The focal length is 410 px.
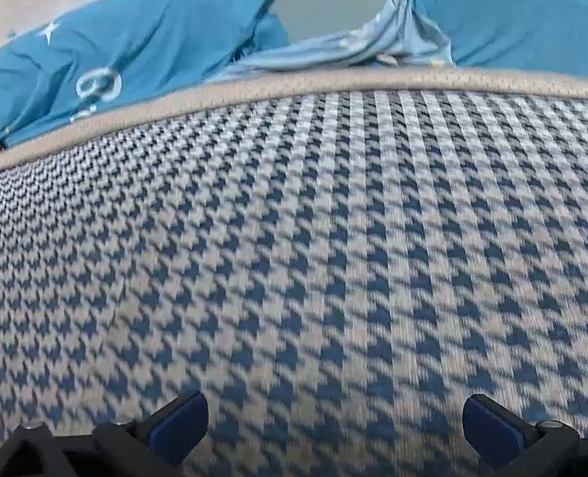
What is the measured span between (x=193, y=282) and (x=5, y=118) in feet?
1.678

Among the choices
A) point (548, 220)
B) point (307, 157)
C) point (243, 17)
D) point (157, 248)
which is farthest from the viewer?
point (243, 17)

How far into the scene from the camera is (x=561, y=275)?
0.716 feet

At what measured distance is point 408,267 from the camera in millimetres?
245

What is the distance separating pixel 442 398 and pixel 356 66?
382 millimetres

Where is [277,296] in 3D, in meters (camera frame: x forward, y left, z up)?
(0.249, 0.010, -0.035)

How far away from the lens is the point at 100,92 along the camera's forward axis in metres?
0.497

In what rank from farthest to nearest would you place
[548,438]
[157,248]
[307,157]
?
[307,157], [157,248], [548,438]

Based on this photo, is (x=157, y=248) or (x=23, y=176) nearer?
(x=157, y=248)

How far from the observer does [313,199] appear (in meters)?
0.307

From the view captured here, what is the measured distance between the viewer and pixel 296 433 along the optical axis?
180 millimetres

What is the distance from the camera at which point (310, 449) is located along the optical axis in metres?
0.173

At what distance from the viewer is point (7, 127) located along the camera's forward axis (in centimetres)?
51.4

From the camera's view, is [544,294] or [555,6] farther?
[555,6]

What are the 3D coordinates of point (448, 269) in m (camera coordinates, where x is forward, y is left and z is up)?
(0.239, -0.094, -0.017)

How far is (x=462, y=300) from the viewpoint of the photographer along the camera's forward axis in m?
0.220

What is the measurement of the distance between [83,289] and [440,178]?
0.288 m

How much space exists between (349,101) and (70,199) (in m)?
0.306

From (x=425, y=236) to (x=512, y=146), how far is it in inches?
5.78

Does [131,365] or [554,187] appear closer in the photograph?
[131,365]

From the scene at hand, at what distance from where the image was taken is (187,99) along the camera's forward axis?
1.539 feet

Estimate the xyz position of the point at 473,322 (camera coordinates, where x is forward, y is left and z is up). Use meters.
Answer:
(0.207, -0.099, -0.045)

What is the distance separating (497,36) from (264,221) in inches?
14.54
